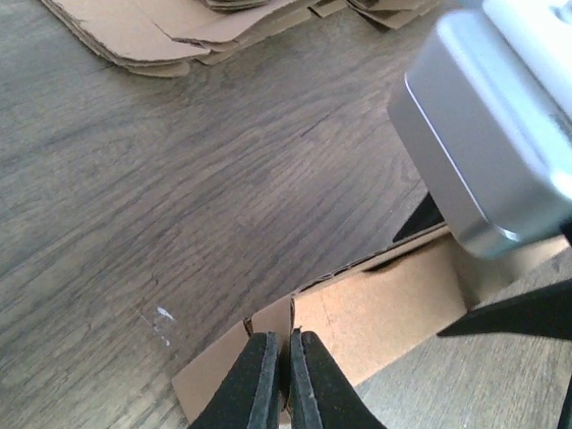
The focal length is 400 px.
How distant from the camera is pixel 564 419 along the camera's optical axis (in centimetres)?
30.3

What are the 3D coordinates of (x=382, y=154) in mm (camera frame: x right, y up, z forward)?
(90, 56, 375)

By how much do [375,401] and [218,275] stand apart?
132mm

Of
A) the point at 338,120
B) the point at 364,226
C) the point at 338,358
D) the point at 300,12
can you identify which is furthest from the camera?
the point at 300,12

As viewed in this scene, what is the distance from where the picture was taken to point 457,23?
79 mm

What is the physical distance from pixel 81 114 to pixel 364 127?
246mm

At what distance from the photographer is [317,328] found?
122mm

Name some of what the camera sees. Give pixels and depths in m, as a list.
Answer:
- paper box (390, 309): 0.135 m

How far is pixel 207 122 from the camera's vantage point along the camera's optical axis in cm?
32.3

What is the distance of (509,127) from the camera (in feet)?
0.216

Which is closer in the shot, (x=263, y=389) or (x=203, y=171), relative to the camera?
(x=263, y=389)

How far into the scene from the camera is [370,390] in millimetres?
264

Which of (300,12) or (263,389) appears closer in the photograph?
(263,389)

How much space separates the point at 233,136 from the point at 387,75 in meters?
0.211

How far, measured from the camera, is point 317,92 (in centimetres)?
38.7

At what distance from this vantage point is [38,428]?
0.642 feet

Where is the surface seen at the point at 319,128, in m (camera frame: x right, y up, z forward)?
(0.030, 0.078, 0.364)

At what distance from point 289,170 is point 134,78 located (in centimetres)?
14.6
